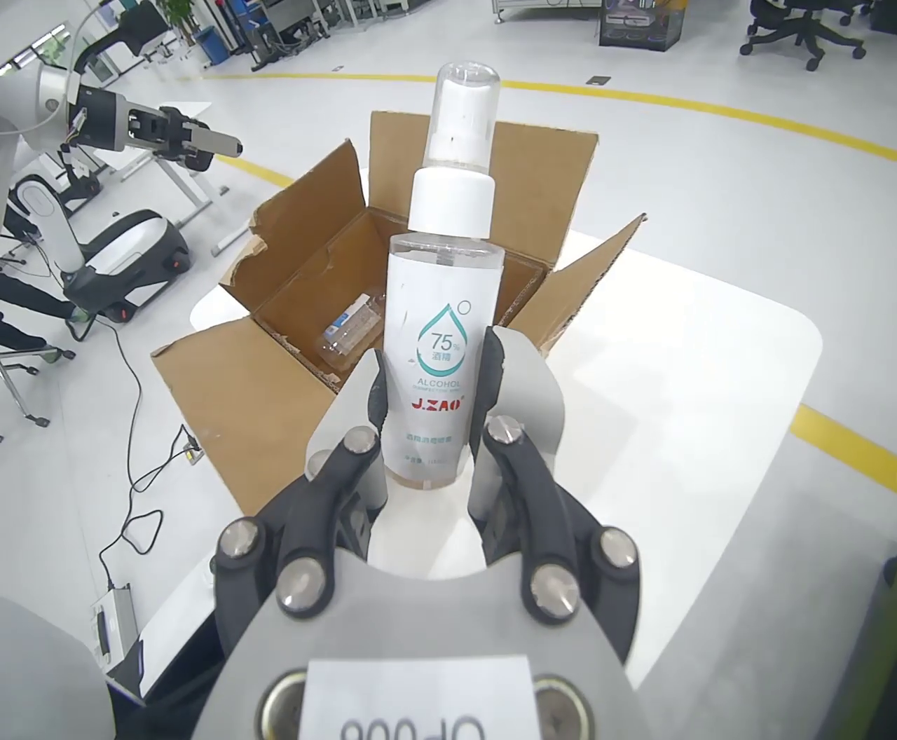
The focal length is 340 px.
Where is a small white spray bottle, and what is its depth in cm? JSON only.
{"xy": [443, 276], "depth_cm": 10.6}
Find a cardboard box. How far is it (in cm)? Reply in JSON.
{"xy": [250, 384], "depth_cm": 33.7}
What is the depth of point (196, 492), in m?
1.195
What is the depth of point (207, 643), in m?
0.632
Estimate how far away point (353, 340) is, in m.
0.518
